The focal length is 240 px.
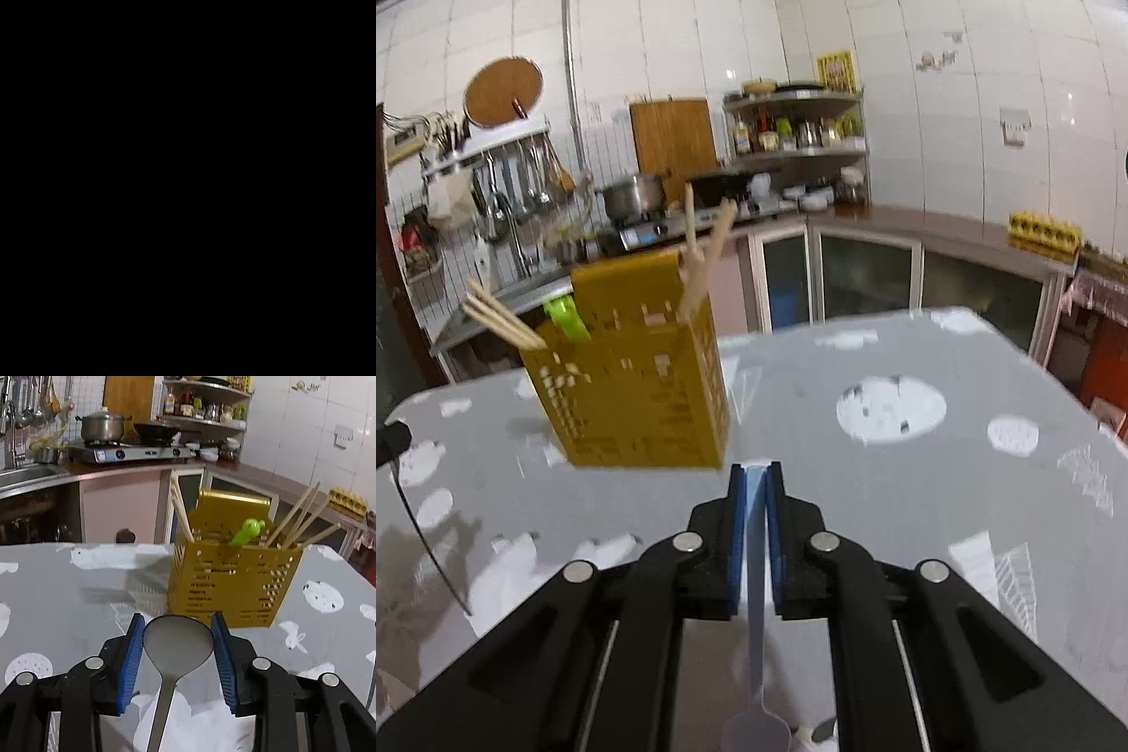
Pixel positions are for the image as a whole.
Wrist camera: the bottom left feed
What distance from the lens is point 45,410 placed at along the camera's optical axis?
95.6cm

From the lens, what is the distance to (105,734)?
0.17 m

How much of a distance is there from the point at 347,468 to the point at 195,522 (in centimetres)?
171.2

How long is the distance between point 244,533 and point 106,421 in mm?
1163

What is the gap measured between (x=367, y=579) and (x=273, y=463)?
46.37 inches

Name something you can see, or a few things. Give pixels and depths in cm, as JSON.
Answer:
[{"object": "lidded pot", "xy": [101, 426], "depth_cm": 102.1}, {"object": "steel sink", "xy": [13, 479], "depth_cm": 79.7}, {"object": "table", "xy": [32, 594], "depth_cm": 29.7}, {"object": "metal spoon", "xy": [177, 643], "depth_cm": 11.4}, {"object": "green handle", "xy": [248, 533], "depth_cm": 23.1}, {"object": "yellow slotted holder", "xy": [234, 582], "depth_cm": 27.7}]

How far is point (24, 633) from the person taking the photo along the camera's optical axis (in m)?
0.24

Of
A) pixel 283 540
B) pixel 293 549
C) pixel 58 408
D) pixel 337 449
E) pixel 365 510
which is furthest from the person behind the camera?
pixel 337 449

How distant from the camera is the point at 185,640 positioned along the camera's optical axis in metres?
0.12

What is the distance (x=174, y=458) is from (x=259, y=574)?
1.29m

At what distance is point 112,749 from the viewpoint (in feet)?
0.52

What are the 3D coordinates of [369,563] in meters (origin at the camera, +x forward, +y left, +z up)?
(1.269, -1.253, 0.000)

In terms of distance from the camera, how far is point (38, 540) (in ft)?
4.15

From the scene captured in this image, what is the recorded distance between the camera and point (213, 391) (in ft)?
5.10

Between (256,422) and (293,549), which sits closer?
(293,549)

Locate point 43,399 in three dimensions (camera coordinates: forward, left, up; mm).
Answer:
(917, 821, 956)

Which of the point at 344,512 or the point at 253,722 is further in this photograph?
the point at 344,512

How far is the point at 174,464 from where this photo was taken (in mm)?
1313
